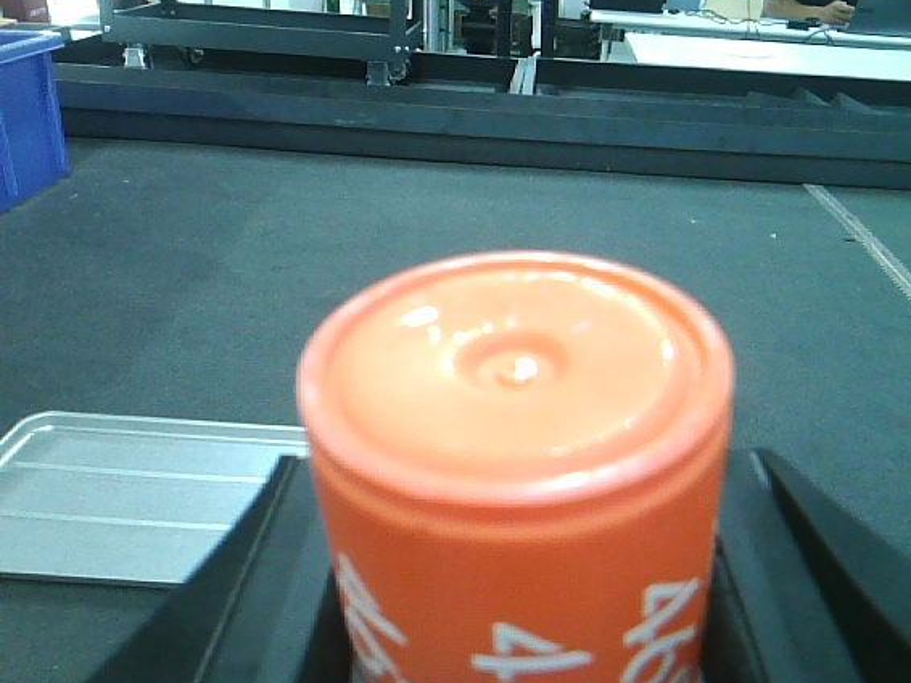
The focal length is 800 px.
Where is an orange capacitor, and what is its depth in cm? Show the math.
Pixel: (517, 414)
Edge pixels: (316, 476), (721, 476)
Size in the image = 721 - 316 = 405 px
Real size ~ 4.0 cm
Distance from the camera = focal length * real size / size in the image = 800 * 4.0 / 405 = 7.9 cm
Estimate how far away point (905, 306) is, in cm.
79.5
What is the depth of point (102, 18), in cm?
161.1
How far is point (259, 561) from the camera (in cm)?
8.7
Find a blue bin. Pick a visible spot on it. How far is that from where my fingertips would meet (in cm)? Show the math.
Where the fingertips would meet: at (516, 488), depth ~ 12.0 cm
Blue bin: at (34, 152), depth ~ 93.4 cm
Forward = object depth - fingertip depth = 93.4 - 12.0 = 81.4 cm
Right of the fingertips ~ -55.7 cm
Down from the fingertips ~ -18.8 cm
Distance = sqrt(forward**2 + right**2 + down**2) = sqrt(81.4**2 + (-55.7)**2 + (-18.8)**2) = 100.4 cm
